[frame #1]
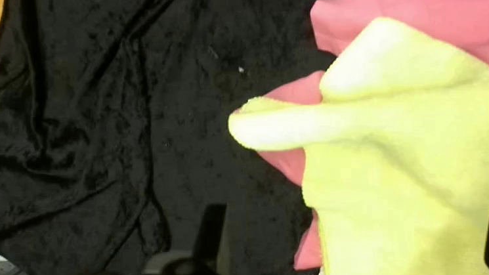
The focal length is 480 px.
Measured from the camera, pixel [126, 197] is 467 mm away.
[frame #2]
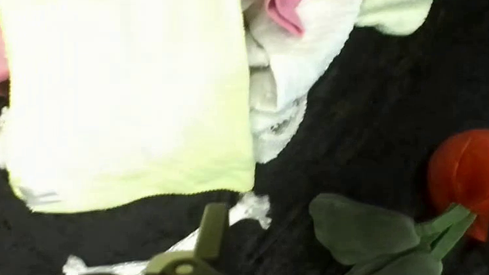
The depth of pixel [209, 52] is 260 mm.
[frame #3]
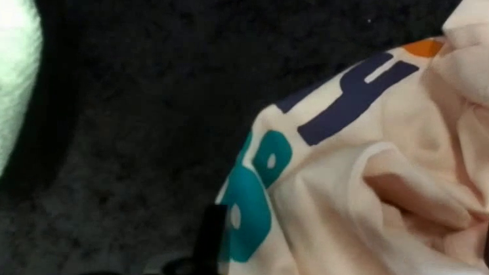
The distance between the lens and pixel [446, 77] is 185 mm.
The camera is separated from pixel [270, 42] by 205 mm.
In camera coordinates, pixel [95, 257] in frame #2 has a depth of 383 mm.
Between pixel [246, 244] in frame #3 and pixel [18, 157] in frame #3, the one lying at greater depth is pixel [18, 157] in frame #3.
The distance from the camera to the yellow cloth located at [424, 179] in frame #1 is 255 mm.
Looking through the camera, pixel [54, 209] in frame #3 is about 207 mm away.
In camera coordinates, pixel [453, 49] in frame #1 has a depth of 257 mm.
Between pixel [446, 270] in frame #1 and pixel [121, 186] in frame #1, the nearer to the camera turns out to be pixel [446, 270] in frame #1.
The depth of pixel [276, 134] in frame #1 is 279 mm.
